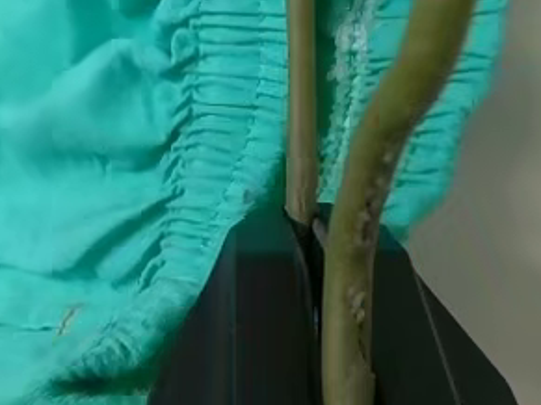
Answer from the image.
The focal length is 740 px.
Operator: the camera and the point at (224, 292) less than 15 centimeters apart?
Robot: Yes
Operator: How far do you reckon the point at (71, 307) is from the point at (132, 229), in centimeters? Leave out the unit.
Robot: 1.9
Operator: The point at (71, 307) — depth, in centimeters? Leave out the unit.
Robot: 12.5
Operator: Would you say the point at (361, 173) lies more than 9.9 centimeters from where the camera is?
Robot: No
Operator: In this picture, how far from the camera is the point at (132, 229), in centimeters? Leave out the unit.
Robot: 11.8
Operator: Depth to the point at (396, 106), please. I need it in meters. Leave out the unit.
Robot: 0.058
